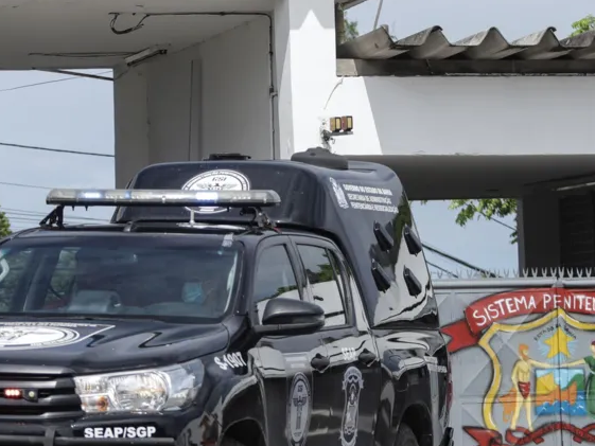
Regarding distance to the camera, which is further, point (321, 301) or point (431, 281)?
point (431, 281)

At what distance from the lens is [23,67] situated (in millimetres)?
19600

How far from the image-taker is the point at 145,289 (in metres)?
9.70

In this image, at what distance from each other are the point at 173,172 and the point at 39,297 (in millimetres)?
2657

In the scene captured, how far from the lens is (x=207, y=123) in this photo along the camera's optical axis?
59.4ft

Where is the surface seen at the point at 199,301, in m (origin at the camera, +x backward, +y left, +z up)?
(-9.59, 0.53, -0.42)

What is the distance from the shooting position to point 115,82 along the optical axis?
67.6 ft

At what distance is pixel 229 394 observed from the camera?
898 centimetres

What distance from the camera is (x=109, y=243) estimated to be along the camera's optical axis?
32.9 feet

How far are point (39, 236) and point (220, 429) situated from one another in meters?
1.99

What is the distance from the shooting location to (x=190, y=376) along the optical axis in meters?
8.76

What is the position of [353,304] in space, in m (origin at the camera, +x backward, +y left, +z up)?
(-11.08, -0.35, -0.51)

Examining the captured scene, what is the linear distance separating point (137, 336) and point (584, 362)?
24.8ft

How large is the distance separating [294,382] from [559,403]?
6.26 m

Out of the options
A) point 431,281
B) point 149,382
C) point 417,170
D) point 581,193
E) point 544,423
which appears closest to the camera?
point 149,382

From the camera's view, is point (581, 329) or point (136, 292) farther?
point (581, 329)

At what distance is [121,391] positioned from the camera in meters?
8.57

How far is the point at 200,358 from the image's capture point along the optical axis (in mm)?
8901

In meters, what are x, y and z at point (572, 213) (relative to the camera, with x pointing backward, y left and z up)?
(-22.06, -3.41, 0.12)

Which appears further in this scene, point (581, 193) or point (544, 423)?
point (581, 193)

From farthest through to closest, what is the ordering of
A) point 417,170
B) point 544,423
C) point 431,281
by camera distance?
point 417,170
point 544,423
point 431,281

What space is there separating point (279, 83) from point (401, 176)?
3573mm

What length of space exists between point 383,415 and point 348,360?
691 mm
